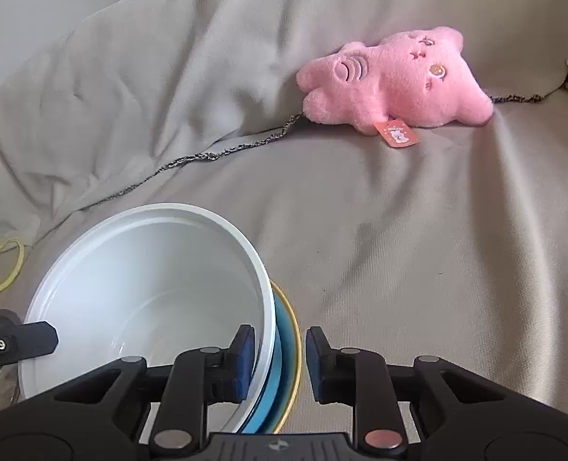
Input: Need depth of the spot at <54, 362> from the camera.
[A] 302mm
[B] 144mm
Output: B
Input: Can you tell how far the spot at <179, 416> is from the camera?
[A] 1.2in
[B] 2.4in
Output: B
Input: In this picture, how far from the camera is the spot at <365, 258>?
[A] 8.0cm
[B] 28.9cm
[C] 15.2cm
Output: B
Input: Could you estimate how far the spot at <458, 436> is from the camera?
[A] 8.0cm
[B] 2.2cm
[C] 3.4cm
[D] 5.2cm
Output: D
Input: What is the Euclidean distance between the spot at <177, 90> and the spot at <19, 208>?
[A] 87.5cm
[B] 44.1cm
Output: B
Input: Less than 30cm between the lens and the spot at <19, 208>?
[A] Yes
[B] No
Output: B
